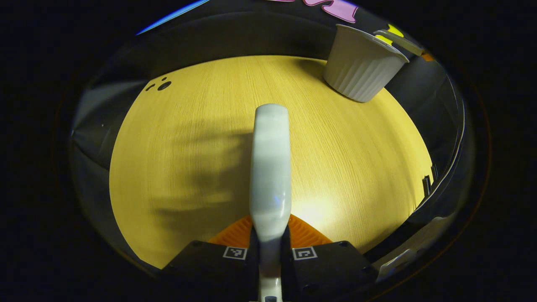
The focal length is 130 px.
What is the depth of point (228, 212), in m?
0.168
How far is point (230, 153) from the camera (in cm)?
19.9
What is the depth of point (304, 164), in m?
0.202
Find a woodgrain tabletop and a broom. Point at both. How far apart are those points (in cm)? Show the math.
Woodgrain tabletop: pixel (344, 159), depth ≈ 20.9 cm
Broom: pixel (270, 167), depth ≈ 10.6 cm
Offset in the image plane ≈ 13.1 cm
Depth offset = 20.9 - 10.6 = 10.3 cm
Distance = √(offset in the image plane² + depth offset²) = √(13.1² + 10.3²) = 16.7 cm
